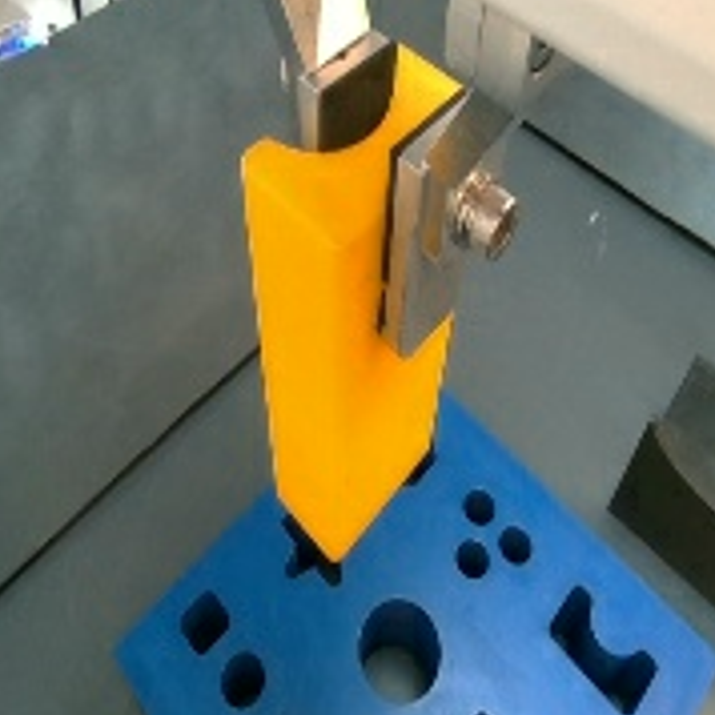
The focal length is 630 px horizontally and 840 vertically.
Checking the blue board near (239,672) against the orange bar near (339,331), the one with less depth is the orange bar.
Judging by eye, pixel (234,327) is four hundred eighty-three millimetres from the camera.
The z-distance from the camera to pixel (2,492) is three hundred seventy-seven millimetres.
